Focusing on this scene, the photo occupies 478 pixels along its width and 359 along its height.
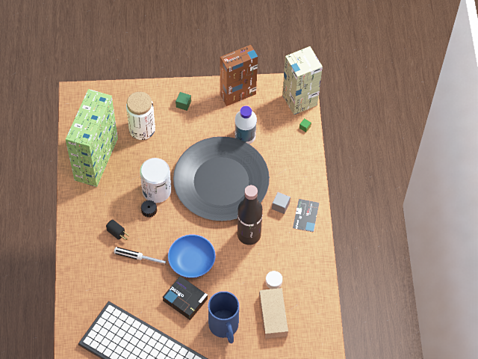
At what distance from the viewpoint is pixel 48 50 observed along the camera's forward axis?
4.336 meters

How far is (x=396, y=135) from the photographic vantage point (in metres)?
4.185

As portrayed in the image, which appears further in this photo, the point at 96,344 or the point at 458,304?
the point at 458,304

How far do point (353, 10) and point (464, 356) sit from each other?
5.423 feet

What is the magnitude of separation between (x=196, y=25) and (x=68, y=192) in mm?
1435

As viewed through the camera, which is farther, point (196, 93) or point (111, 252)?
point (196, 93)

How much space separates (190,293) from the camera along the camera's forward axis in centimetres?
295.6

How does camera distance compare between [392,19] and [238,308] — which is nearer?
[238,308]

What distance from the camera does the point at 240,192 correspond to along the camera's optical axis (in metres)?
3.119

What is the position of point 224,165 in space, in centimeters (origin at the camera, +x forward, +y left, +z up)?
(315.6, 3.8, 3.6)

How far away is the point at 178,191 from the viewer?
122.08 inches

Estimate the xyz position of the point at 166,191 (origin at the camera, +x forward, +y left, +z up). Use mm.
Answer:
(3072, 184, -31)

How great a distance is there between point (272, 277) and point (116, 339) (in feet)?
1.340

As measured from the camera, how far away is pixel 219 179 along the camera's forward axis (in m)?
3.136

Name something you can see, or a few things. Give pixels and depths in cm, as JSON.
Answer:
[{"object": "jar", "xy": [140, 115], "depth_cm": 308.8}, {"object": "screwdriver", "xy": [136, 255], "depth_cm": 301.3}]

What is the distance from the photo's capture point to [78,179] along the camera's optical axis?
3119 millimetres

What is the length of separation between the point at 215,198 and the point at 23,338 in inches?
40.78

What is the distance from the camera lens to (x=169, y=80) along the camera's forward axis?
328.5 centimetres
